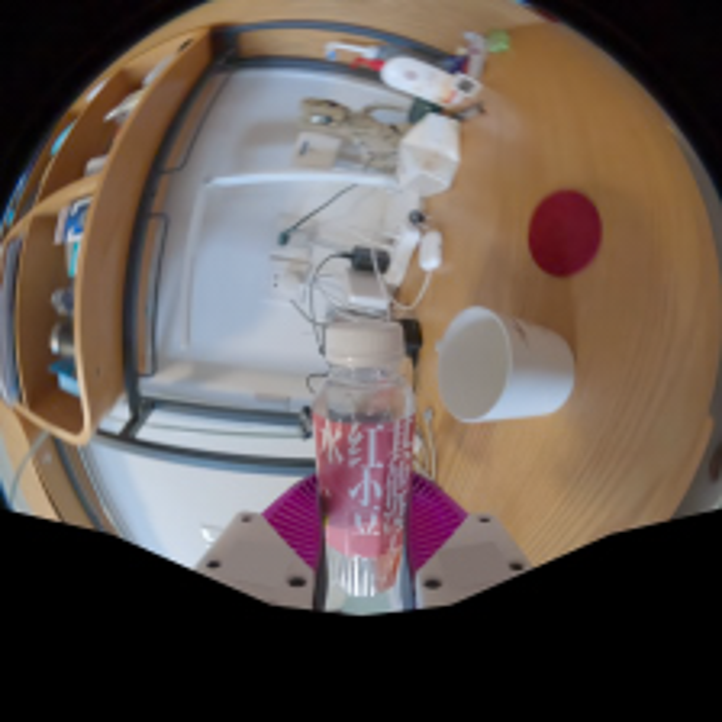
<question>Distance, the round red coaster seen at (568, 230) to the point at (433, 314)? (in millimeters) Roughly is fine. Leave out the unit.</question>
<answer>230</answer>
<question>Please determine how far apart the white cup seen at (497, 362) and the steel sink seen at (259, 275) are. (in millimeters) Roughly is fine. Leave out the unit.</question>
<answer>478</answer>
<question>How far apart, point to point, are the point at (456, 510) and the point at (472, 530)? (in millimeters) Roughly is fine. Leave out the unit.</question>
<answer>17</answer>
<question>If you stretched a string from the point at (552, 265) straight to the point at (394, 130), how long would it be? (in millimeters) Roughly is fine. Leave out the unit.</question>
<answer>388</answer>
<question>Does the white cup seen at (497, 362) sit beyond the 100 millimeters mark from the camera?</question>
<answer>yes</answer>
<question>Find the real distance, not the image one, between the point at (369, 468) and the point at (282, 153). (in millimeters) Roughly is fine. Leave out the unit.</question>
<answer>597</answer>
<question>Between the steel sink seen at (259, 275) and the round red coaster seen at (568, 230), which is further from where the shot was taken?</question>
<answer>steel sink</answer>
